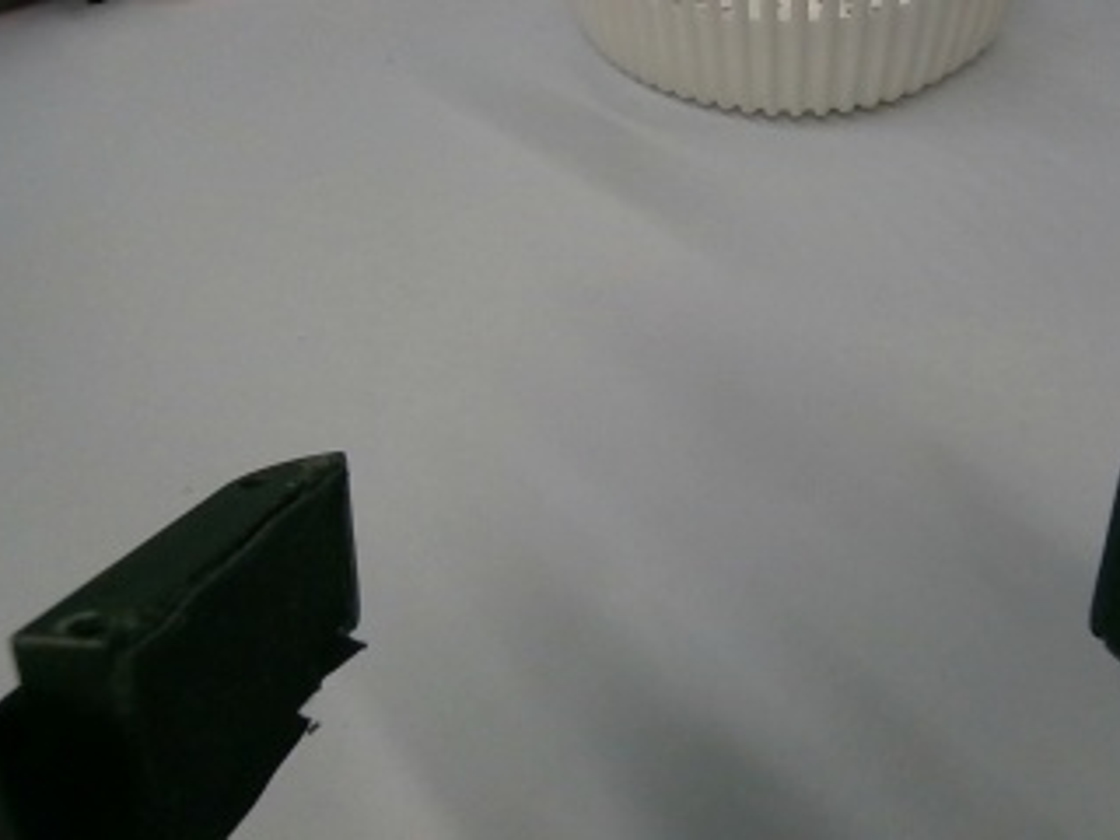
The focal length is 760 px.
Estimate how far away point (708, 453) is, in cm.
16.3
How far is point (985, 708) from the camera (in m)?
0.13
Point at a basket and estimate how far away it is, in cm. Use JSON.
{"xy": [799, 54], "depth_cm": 20.7}
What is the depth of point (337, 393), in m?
0.19
